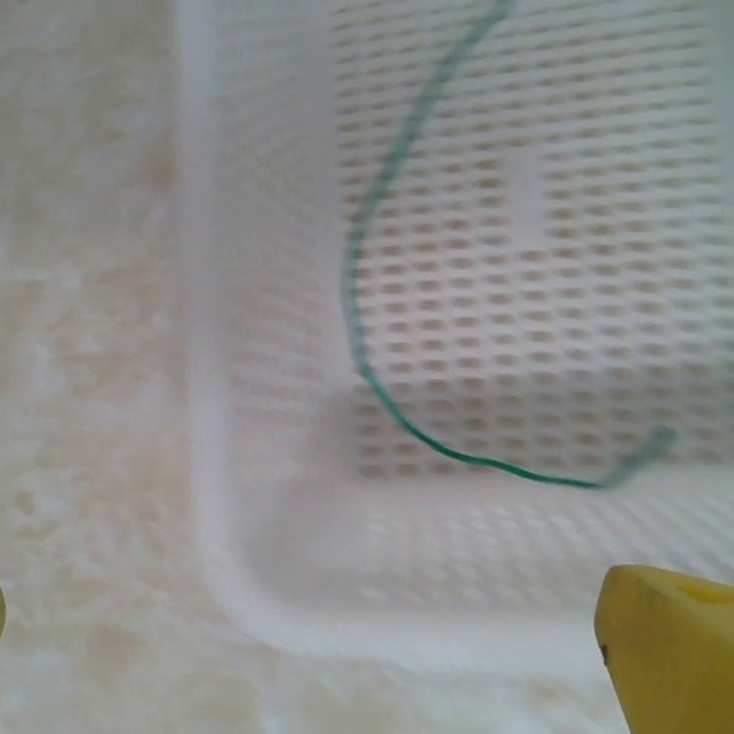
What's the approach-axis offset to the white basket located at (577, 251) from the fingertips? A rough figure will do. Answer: 20 cm
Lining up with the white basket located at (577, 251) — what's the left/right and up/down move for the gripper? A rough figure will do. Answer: Right: 13 cm, then up: 0 cm
